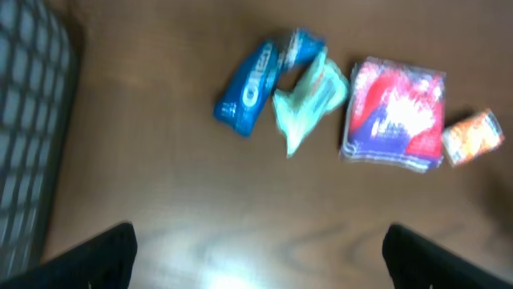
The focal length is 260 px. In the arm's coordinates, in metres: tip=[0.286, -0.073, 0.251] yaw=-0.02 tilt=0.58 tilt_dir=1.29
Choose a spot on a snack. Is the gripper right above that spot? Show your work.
Snack: at (473, 137)
Going straight down, the gripper lands at: (224, 189)
Offset right in the picture ≈ 0.358 m
Offset up in the picture ≈ 0.078 m
Picture right, in the arm's axes = (cos(yaw), sin(yaw)) = (cos(-0.02), sin(-0.02)) = (1.000, -0.020)
Picture up, in the arm's axes = (-sin(yaw), cos(yaw)) = (0.020, 1.000)
Move = offset right · picture right + offset up · picture up = 0.358 · (1.000, -0.020) + 0.078 · (0.020, 1.000) = (0.360, 0.071) m
New position = tip + move = (0.286, -0.073) + (0.360, 0.071) = (0.646, -0.002) m
Length of the move = √(0.360² + 0.071²) = 0.367 m
Lined up (within 0.02 m)? 0.367 ≥ 0.02, so no
